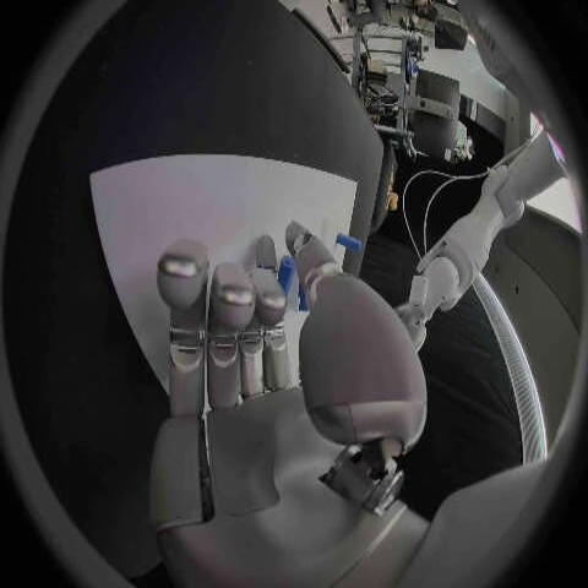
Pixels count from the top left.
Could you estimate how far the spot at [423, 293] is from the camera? roughly 307 millimeters
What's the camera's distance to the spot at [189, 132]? roughly 65 millimeters
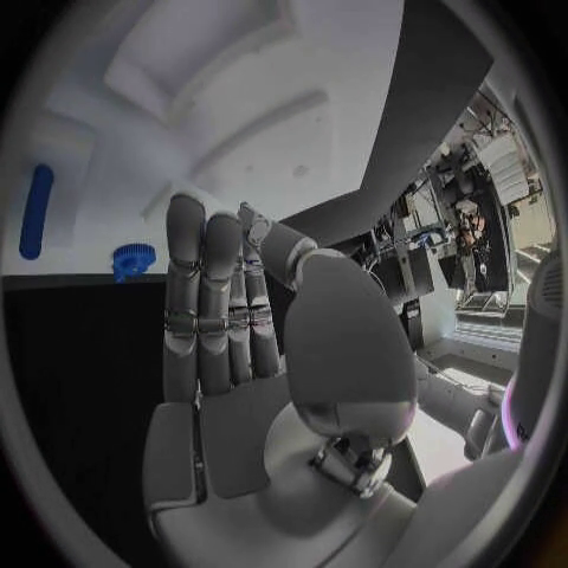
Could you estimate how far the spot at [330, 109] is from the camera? roughly 81 millimeters
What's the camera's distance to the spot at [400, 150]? roughly 134 millimeters
